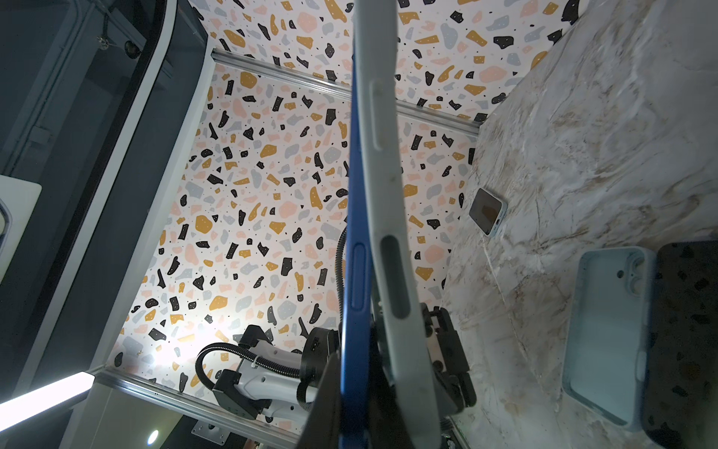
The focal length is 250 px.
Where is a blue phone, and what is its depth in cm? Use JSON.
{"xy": [355, 253], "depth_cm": 6.9}
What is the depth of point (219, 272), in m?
0.84
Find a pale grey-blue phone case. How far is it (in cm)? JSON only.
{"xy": [392, 233], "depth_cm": 6.3}
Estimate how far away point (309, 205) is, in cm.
85.8
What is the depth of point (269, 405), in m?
0.38
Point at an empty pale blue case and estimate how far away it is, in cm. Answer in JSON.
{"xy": [606, 334], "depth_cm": 25.0}
